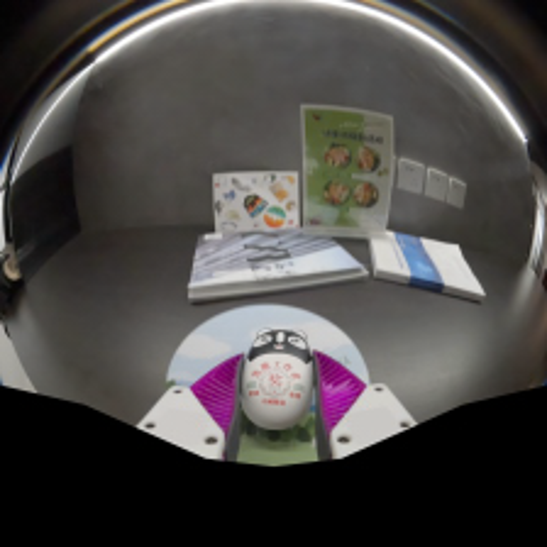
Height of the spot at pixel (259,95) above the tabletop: 367 mm
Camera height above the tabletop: 207 mm
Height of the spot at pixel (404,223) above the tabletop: 47 mm
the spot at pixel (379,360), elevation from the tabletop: 0 mm
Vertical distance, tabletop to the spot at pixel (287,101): 347 mm
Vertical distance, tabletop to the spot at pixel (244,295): 0 mm
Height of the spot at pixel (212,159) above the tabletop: 191 mm
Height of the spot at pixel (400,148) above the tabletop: 264 mm
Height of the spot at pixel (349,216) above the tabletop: 65 mm
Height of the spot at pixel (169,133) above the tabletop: 288 mm
